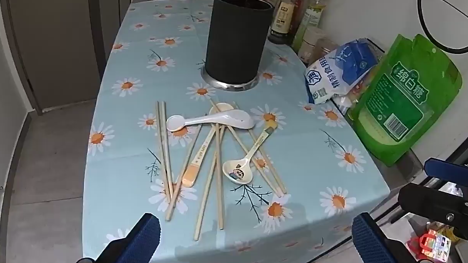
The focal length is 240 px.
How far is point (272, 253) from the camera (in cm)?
37.7
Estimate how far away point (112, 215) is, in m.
0.24
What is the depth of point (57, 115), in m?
1.30
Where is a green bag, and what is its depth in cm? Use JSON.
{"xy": [416, 82], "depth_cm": 32.2}
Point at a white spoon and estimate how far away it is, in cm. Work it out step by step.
Position in the image: (239, 119)
Endpoints: (166, 121), (252, 118)
Size in the image = sqrt((252 - 166)**2 + (121 - 118)**2) = 86 px
Real size ~ 13.6 cm
Depth = focal length * real size / size in the image = 240 * 13.6 / 86 = 38.0 cm
